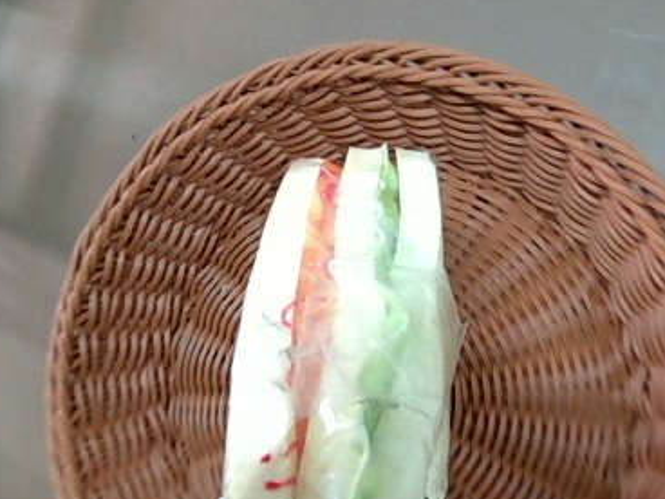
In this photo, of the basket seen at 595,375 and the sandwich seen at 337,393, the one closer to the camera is the sandwich.
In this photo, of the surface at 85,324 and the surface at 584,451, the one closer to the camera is the surface at 584,451.
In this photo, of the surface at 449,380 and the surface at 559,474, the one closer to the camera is the surface at 449,380.
